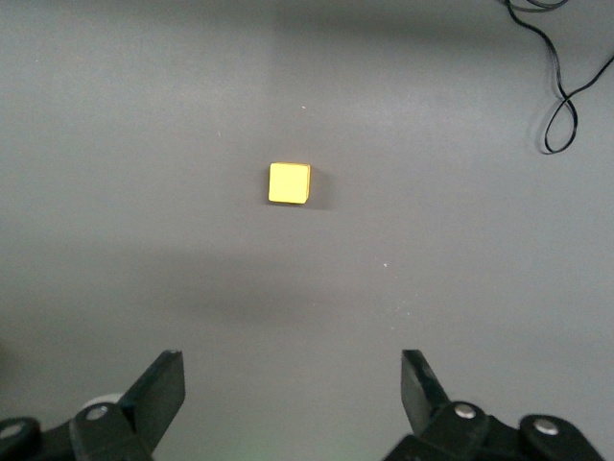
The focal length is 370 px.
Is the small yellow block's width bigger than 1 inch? Yes
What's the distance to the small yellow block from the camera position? 19.4 inches
